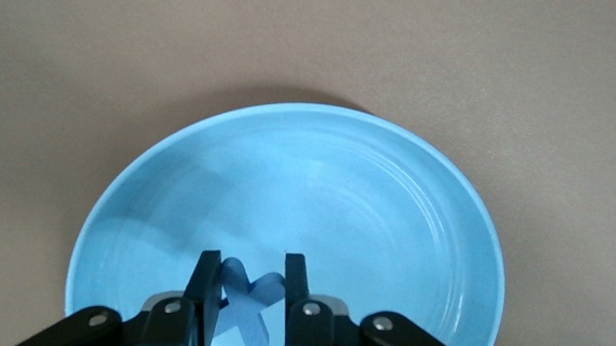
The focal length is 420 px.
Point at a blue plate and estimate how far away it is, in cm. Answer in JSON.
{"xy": [335, 186], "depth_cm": 19.5}
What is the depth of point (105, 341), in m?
0.10
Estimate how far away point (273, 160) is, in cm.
19.0
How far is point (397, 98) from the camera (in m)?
0.19
